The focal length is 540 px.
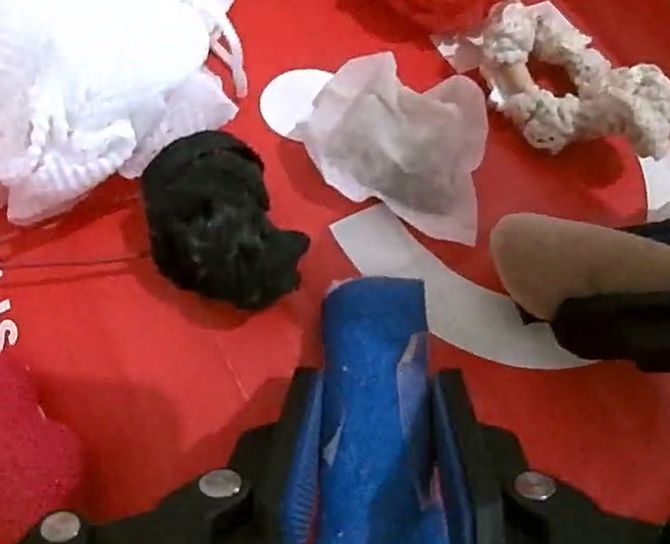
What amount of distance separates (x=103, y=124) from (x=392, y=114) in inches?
3.21

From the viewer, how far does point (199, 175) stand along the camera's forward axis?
118 mm

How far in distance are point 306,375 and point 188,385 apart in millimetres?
39

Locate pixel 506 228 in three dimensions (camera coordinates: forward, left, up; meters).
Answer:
(0.128, -0.042, 0.011)

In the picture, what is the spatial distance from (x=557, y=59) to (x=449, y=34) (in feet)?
0.132

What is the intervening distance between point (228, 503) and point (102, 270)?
0.093 metres

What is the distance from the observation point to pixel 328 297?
0.134 meters

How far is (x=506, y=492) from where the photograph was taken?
7.7 cm

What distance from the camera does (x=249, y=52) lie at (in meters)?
0.174

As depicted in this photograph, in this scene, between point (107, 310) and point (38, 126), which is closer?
point (38, 126)

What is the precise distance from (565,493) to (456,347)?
0.070 metres

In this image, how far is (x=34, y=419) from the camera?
114 mm

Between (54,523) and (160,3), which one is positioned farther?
(160,3)

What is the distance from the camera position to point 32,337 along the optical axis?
13.8 cm

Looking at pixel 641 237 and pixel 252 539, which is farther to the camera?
pixel 641 237

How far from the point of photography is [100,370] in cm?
13.6

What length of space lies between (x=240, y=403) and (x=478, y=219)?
8.7cm

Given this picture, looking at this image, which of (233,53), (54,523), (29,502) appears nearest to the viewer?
(54,523)

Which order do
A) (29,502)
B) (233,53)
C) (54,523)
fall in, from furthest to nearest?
(233,53) → (29,502) → (54,523)

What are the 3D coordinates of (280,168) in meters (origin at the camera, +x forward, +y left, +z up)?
(0.159, 0.017, 0.031)

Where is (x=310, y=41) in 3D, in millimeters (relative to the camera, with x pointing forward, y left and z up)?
(179, 10, 81)

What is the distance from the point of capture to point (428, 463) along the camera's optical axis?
10.7 centimetres

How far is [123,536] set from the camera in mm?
73
